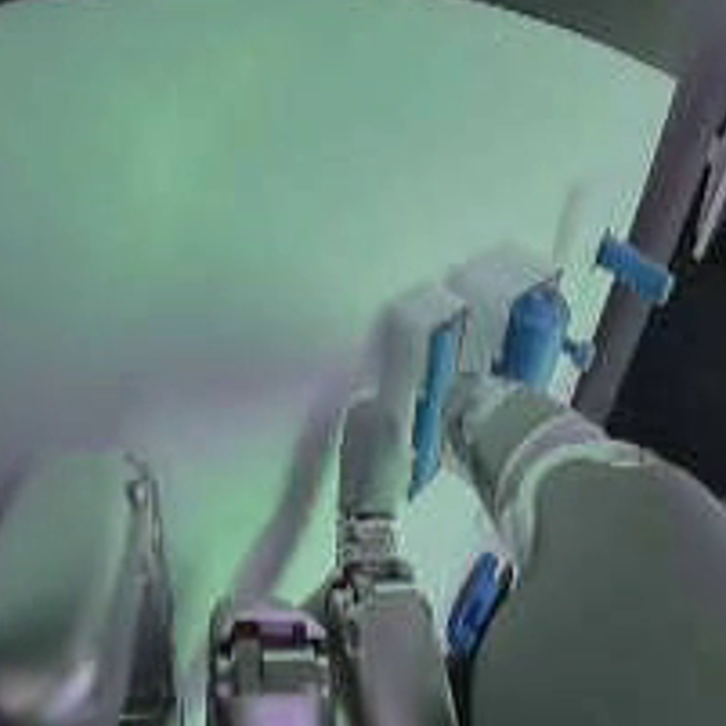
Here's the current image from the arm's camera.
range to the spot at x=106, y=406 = 8 cm
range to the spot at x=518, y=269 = 16 cm
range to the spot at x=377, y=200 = 11 cm
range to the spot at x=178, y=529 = 10 cm
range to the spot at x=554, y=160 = 18 cm
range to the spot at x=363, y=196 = 11 cm
